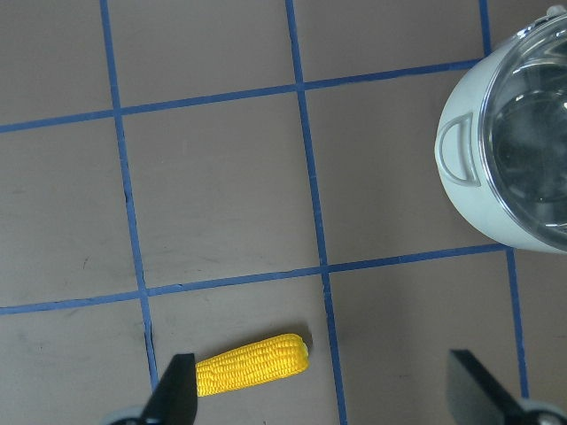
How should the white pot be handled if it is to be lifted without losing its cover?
It should be held by its side handles and kept level so that the lid does not slide off.
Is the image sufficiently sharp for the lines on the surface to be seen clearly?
Yes, the image is reasonably sharp and the lines are clearly visible.
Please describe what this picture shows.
The picture shows a yellow ear of corn near dark gripper fingers and a white pot with a transparent lid, all seen from above on a greyish-brown surface marked with a grid of blue lines.
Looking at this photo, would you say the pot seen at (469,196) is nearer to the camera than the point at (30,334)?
Yes
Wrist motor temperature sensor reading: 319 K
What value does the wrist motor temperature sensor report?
The wrist motor temperature sensor reports 319 K.
